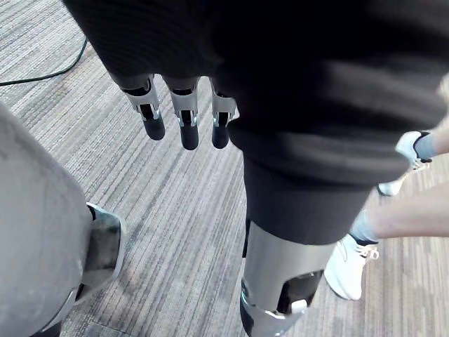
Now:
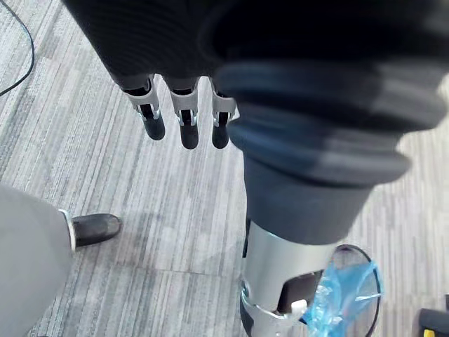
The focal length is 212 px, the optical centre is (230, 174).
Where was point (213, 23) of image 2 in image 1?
on the gripper
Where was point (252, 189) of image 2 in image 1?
on the gripper
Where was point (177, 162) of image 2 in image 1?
[209, 198]
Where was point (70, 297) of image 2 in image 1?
out of view
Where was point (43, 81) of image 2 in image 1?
[87, 77]
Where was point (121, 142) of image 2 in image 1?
[151, 161]
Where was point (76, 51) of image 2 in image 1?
hidden
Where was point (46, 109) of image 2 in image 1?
[79, 105]
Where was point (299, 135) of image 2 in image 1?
on the gripper
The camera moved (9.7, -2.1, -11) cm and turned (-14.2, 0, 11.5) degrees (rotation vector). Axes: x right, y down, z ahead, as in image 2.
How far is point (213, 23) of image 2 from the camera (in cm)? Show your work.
In image 1: it moves with the camera, so can't triangulate
Estimated depth ~ 5.2 cm
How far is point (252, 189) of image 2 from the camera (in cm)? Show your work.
In image 1: it moves with the camera, so can't triangulate
Estimated depth ~ 6.9 cm
